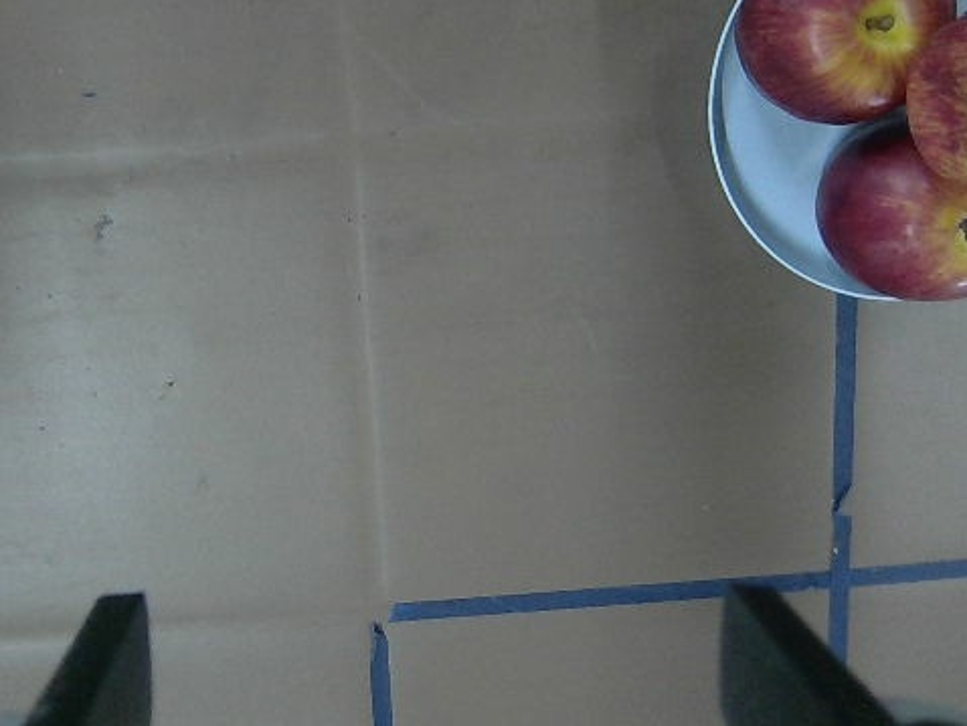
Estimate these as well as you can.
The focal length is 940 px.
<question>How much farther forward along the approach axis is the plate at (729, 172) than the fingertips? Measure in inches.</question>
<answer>10.8 in.</answer>
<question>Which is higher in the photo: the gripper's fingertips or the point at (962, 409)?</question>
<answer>The point at (962, 409).</answer>
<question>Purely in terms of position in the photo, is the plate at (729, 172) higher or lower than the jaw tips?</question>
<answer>Higher.</answer>
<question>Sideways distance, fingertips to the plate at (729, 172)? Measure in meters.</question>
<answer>0.155 m to the right.</answer>
